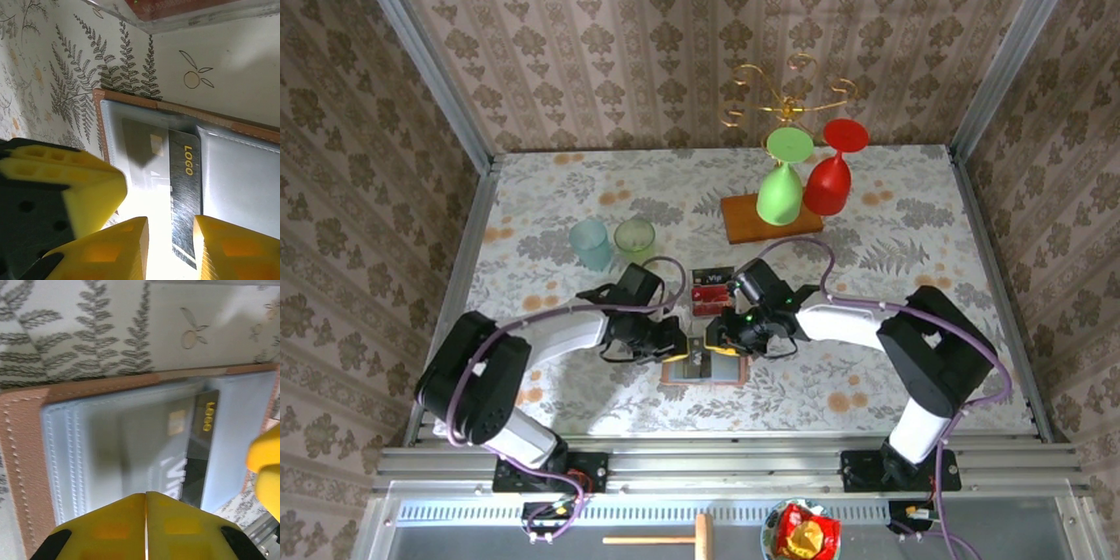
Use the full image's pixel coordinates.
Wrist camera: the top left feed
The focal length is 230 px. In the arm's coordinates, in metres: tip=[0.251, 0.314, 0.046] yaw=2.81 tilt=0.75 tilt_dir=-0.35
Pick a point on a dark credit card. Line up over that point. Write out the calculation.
Dark credit card: pixel (185, 186)
Spot straight below the gripper: (211, 193)
Error right in the picture ~ -0.015 m
Error up in the picture ~ -0.003 m
Picture right, in the arm's axes = (cos(yaw), sin(yaw)) = (cos(2.81), sin(2.81)) = (-0.946, 0.326)
Picture up, in the arm's axes = (-sin(yaw), cos(yaw)) = (-0.326, -0.946)
Move = error right * picture right + error up * picture up = -0.015 * (-0.946, 0.326) + (-0.003) * (-0.326, -0.946) = (0.015, -0.002) m
Goal = tip + move = (0.251, 0.314) + (0.015, -0.002) = (0.266, 0.312) m
Distance to move = sqrt(0.015**2 + (-0.002)**2) = 0.015 m
Lined up to begin with (within 0.02 m)? 0.015 < 0.02, so yes
